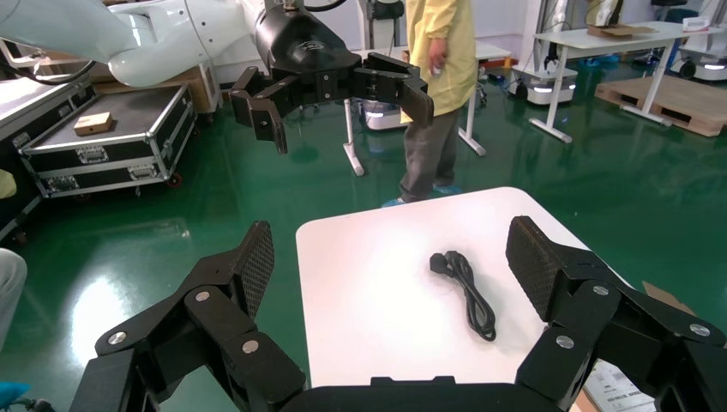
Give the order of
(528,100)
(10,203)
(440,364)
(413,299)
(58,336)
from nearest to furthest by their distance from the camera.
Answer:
(440,364), (413,299), (58,336), (10,203), (528,100)

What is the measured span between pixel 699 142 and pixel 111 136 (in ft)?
12.785

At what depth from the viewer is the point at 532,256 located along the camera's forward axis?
0.426 feet

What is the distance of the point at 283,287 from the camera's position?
1690 millimetres

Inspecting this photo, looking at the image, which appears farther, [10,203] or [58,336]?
[10,203]

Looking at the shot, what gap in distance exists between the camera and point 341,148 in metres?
2.913

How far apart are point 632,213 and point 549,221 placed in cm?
153.2

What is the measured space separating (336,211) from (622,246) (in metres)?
1.473

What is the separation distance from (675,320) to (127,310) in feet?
6.353

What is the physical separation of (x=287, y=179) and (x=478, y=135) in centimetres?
152.5

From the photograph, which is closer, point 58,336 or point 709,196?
point 58,336

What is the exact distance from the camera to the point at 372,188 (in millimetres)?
2386

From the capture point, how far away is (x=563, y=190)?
2.216 metres

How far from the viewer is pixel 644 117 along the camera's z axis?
10.139ft

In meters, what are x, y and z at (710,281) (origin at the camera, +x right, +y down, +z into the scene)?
(1.467, 0.302, 1.579)

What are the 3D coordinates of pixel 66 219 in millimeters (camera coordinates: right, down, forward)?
(-1814, 55, 2242)

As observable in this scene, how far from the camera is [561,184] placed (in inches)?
89.66

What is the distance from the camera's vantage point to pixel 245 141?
309.7 cm

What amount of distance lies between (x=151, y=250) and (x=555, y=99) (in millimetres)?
3033

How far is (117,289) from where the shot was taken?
172.6 centimetres

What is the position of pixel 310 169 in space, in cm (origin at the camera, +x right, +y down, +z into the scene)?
(-38.7, -28.5, 262.9)

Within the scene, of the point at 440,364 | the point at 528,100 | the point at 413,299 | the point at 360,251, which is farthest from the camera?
the point at 528,100

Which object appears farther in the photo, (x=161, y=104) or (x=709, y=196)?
(x=161, y=104)
